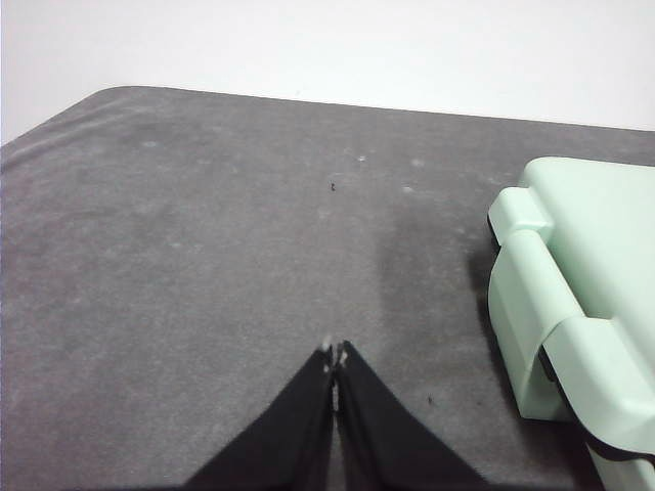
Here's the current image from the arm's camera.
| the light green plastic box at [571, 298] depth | 8.8 inches |
